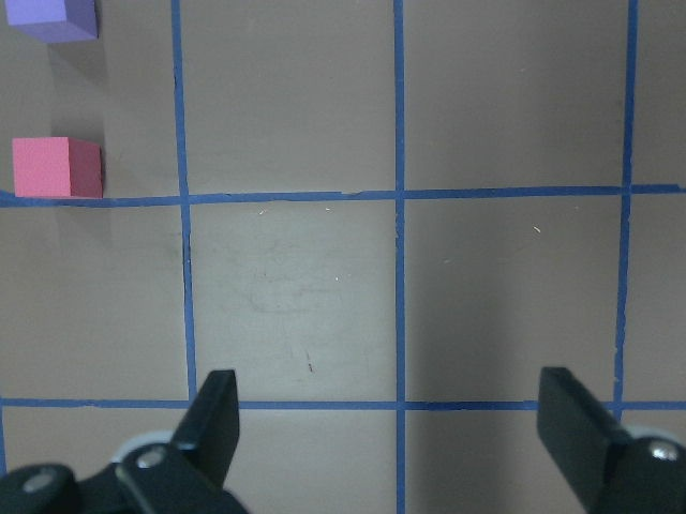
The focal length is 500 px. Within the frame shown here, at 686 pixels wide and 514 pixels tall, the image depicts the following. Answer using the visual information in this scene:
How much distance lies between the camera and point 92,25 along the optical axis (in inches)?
21.19

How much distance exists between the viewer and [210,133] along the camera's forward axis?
1.811 ft

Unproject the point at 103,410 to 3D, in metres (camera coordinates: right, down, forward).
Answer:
(-0.293, 0.183, 0.590)

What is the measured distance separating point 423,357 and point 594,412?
455mm

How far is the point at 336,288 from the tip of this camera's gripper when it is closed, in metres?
0.403

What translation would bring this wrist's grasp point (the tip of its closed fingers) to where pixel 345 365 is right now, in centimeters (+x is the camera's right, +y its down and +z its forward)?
(-1.8, 8.7, 40.9)

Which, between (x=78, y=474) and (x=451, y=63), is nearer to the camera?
(x=451, y=63)

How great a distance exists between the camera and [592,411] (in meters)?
0.115

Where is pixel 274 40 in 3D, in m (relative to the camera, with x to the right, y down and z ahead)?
(-0.083, -0.231, 0.538)

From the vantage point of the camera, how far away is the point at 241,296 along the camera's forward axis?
22.35 inches

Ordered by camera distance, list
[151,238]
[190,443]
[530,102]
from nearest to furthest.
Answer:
1. [190,443]
2. [530,102]
3. [151,238]

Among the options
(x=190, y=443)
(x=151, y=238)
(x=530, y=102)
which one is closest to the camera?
(x=190, y=443)

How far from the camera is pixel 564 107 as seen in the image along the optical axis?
1.735ft

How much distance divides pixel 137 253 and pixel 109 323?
0.296 ft

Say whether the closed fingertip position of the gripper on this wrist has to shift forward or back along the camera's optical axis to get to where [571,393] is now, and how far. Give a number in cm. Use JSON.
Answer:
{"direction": "back", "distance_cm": 3.4}

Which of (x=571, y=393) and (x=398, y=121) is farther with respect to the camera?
(x=398, y=121)

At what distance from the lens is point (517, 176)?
538mm

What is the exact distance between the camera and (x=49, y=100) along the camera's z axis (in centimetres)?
55.8

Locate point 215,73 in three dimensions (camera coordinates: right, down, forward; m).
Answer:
(-0.148, -0.198, 0.545)

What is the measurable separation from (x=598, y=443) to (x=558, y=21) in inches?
20.75

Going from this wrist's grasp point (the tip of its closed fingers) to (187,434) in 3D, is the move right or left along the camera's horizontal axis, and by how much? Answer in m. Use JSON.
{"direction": "left", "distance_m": 0.048}

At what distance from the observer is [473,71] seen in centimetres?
53.0

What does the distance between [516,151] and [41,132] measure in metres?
0.526

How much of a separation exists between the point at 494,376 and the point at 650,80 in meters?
0.355

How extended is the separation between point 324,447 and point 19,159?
448mm

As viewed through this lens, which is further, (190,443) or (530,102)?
(530,102)

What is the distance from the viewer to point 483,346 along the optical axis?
55.8 cm
